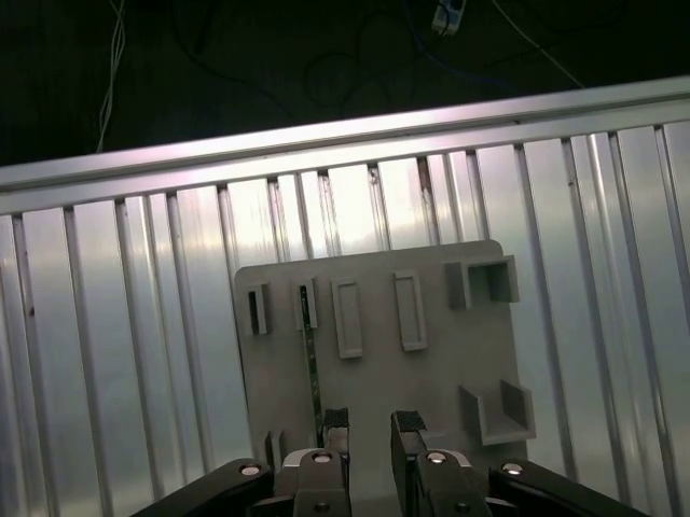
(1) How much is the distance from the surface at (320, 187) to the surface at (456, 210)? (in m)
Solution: About 0.109 m
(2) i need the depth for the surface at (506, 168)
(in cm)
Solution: About 34.1 cm
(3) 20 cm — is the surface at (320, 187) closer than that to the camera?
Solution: No
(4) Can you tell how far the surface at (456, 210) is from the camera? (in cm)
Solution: About 33.9 cm
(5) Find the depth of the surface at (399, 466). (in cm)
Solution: About 13.2 cm
